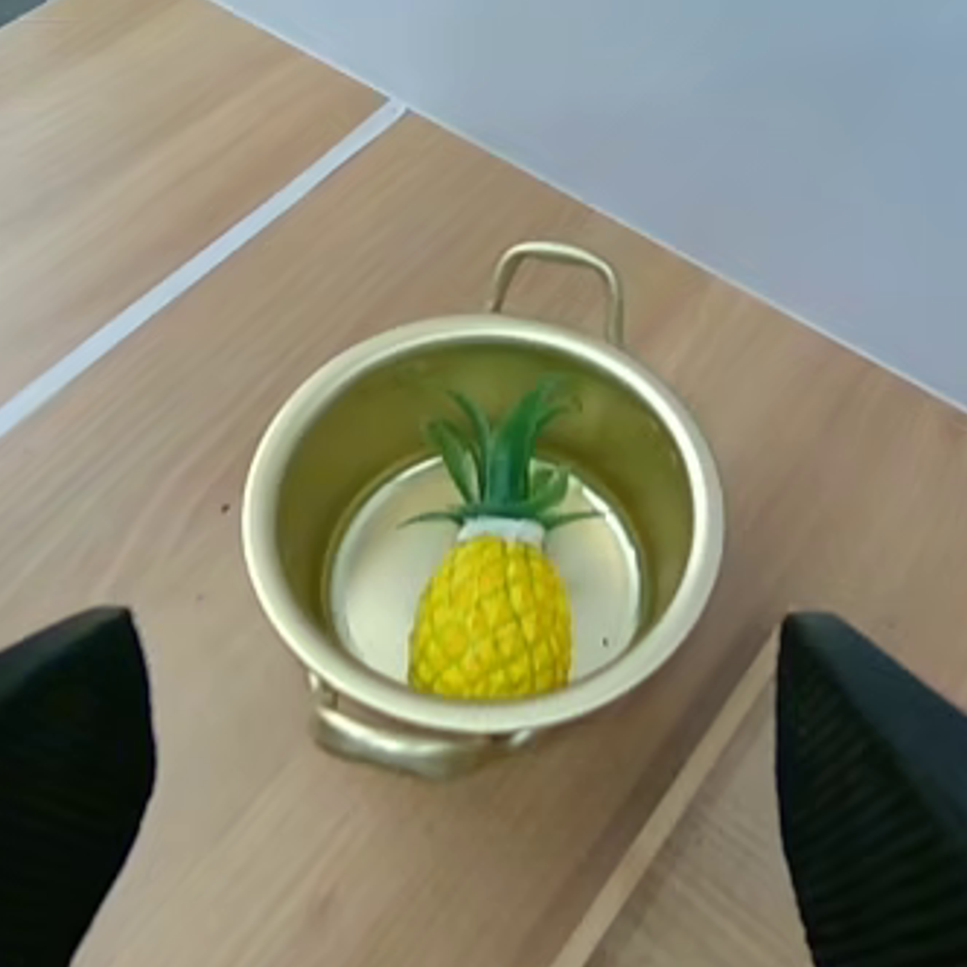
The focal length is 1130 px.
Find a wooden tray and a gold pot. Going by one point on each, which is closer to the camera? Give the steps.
Wooden tray: at (688, 948), depth ≈ 36.4 cm
Gold pot: at (339, 473), depth ≈ 43.9 cm
Compare the depths: 36.4 < 43.9
Closer to the camera: wooden tray
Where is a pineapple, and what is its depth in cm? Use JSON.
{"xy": [487, 636], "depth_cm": 37.3}
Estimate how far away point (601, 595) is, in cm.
43.7
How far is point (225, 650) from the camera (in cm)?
42.3
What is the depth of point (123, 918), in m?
0.365
